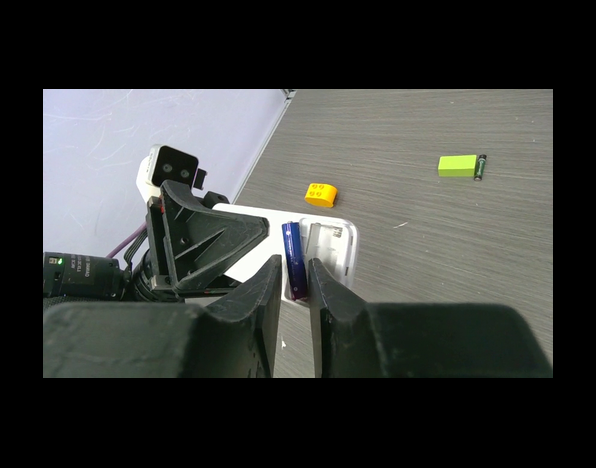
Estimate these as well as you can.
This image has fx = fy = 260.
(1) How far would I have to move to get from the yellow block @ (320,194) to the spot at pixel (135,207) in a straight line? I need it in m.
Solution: ~0.427 meters
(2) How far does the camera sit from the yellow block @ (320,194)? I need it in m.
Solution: ~0.502 meters
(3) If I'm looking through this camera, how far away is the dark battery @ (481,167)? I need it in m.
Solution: ~0.401 meters
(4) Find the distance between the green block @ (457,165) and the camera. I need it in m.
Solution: ~0.405 meters
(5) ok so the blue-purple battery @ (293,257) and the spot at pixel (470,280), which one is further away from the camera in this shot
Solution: The spot at pixel (470,280)
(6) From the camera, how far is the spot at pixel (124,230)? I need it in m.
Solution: ~0.590 meters
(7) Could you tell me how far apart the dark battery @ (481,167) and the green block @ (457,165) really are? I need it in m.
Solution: ~0.036 meters
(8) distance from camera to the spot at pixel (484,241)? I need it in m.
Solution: ~0.367 meters
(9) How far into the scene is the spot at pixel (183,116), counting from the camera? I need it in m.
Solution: ~0.614 meters
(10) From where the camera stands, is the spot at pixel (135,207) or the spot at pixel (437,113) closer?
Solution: The spot at pixel (437,113)
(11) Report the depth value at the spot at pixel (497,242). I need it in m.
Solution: ~0.359 meters
